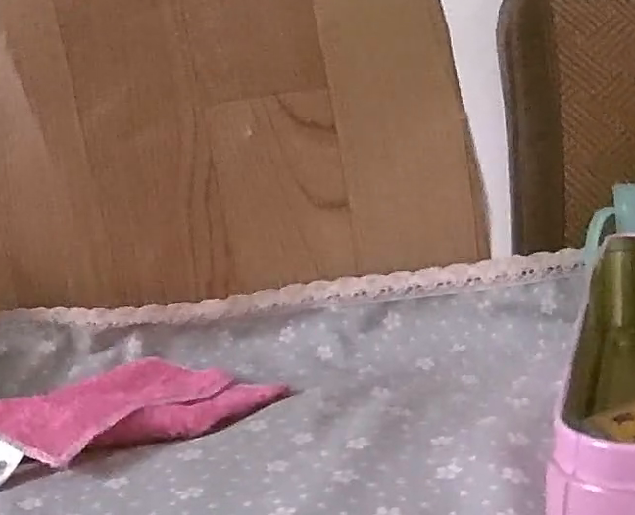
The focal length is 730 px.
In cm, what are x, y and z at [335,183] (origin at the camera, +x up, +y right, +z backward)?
(5.0, 1.3, -49.1)

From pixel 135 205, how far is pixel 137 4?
14.3 centimetres

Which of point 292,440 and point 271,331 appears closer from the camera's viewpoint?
point 292,440

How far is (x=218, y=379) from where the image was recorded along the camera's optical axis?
439 mm

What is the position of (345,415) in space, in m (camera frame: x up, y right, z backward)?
(-0.079, 0.015, -0.363)

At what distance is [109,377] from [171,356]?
64mm

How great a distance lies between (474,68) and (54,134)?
0.293 metres

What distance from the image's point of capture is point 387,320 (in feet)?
1.617

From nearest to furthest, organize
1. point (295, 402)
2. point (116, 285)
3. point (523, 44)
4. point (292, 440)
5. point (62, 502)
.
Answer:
point (62, 502) < point (292, 440) < point (295, 402) < point (523, 44) < point (116, 285)

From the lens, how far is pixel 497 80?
0.471 m

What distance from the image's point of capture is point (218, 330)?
49.8 centimetres

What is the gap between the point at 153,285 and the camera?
510 mm

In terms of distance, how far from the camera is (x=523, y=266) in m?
0.478

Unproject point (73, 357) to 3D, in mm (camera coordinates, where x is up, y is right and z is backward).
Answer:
(-71, -176, -499)

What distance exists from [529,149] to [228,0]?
0.713 ft

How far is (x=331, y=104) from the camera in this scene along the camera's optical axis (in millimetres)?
480

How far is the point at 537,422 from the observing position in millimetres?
321

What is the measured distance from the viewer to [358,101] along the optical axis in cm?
47.9

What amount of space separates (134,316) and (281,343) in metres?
0.104

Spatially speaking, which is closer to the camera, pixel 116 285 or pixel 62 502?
pixel 62 502

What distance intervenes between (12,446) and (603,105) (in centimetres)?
40.8

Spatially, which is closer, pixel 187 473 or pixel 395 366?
pixel 187 473

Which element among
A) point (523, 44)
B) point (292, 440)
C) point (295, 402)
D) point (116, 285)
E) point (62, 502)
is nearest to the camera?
point (62, 502)
